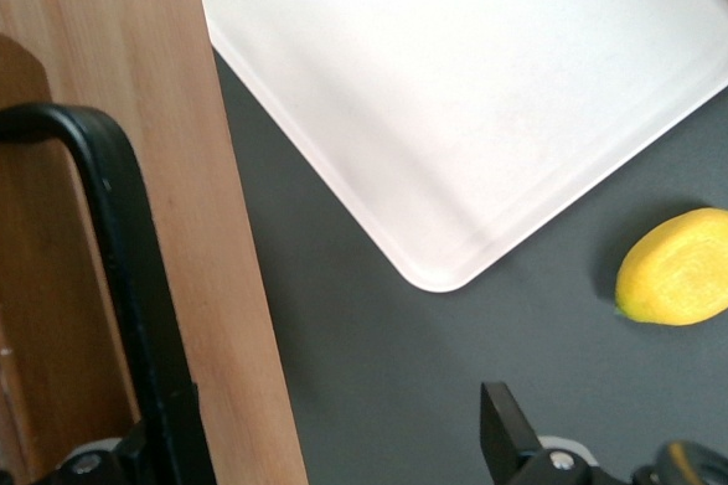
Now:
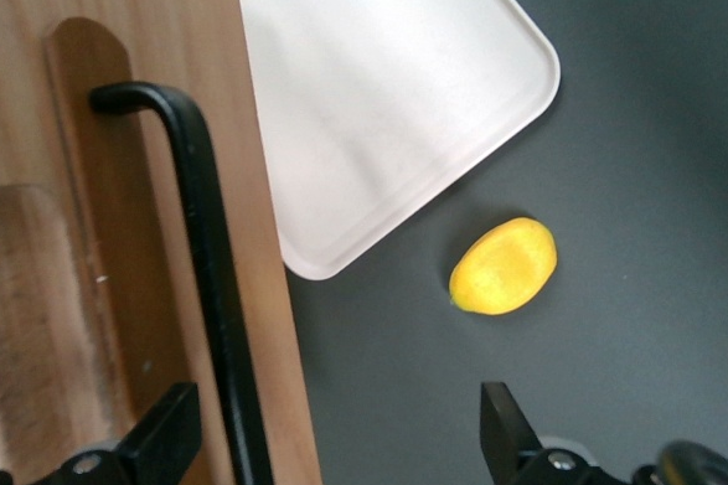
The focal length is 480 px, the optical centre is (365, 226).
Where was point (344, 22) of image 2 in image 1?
out of view
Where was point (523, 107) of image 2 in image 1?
[702, 75]
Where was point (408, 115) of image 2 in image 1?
[552, 95]
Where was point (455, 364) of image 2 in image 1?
[611, 383]
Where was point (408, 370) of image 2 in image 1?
[551, 392]
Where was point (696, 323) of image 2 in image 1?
out of view
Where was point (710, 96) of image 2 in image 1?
out of view
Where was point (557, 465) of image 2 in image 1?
on the gripper
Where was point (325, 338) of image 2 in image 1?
[448, 357]
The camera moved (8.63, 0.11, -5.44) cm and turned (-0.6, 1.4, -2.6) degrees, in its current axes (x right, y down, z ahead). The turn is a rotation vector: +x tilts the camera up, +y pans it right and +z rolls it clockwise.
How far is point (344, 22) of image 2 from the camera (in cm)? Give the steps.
In image 1: out of view, so can't triangulate
Estimated depth ≈ 37.4 cm
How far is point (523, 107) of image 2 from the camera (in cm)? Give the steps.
In image 1: (702, 75)
Lens distortion: small
Without the rotation = (702, 75) rotated by (0.6, -1.4, 2.6) degrees = (692, 87)
Disparity in x = 692 - 523 = 169 px
Pixels from centre = 692 - 365 = 327 px
Depth = (focal length · move right - pixels from centre · move ahead) / disparity = (480 · 8.63 - 327 · (-5.44)) / 169 = (4142.4 - (-1778.88)) / 169 = 5921.28 / 169 = 35.0 cm
